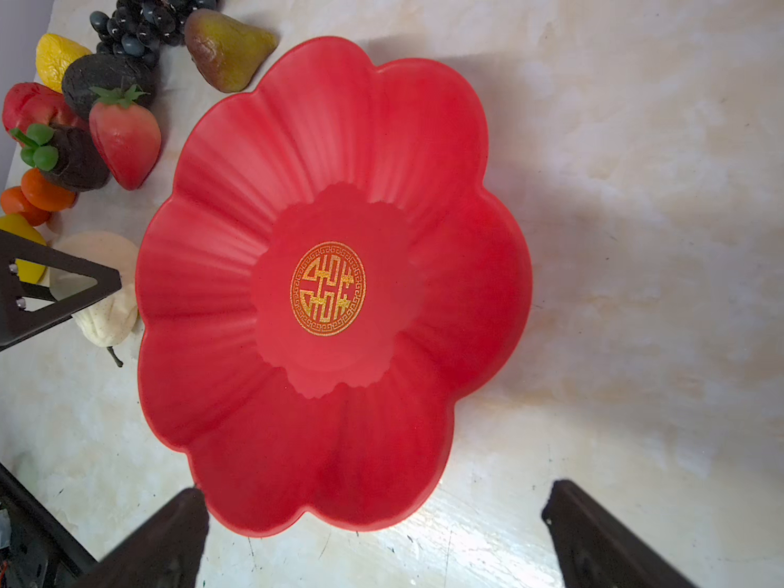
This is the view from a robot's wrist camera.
[request] After going 9 centimetres forward, am I still short of the red flower-shaped fruit bowl at (335, 262)?
[reply] yes
[request] Move the end effector until it points at the red flower-shaped fruit bowl at (335, 262) — how far in each direction, sideways and vertical?
[reply] left: 3.0 centimetres, then up: 0.5 centimetres
[request] In the approach direction, what's the distance between the fingertips and the pear at (230, 47)?
[reply] 26.1 centimetres
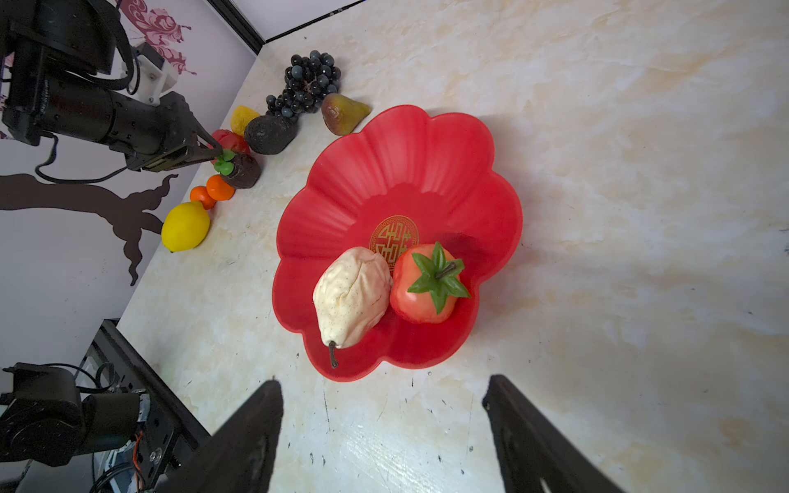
[request] After going 50 centimetres forward, am I still short of the pear at (343, 111)?
[reply] no
[request] In the approach direction, what's the distance between the fingertips and the green calyx at (439, 281)?
[reply] 10.5 centimetres
